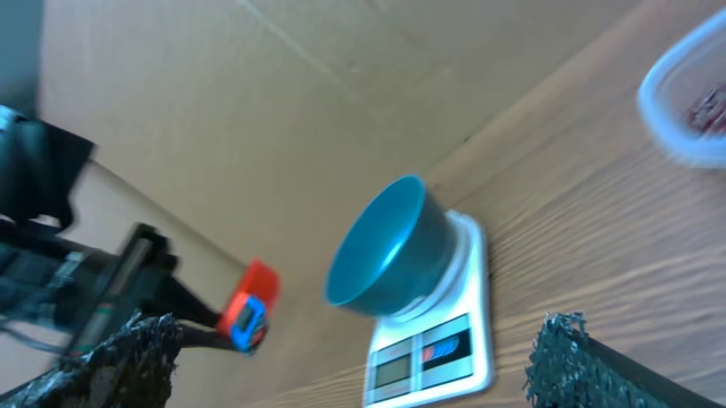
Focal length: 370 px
Estimate the real-world distance between point x=270, y=105 and point x=34, y=306. No need to be exact. Answer: About 523 mm apart.
is the camera less than 1300 mm away from point x=371, y=96 Answer: yes
how far is point x=371, y=96 from point x=159, y=164 in real life
No need to be exact. Answer: It comes to 558 mm.
Measure how far point x=145, y=99 and point x=470, y=25 are from each other. No need to be exact. Answer: Straight line: 634 mm.
what depth is point x=34, y=306 at
No need to be exact. Answer: About 222 mm from the camera.
Compare point x=145, y=99 with point x=470, y=25: which one is closer to the camera? Answer: Point x=470, y=25, I think.
Can you tell how far point x=159, y=164 is from the camera? No need to be exact. Answer: About 868 mm.
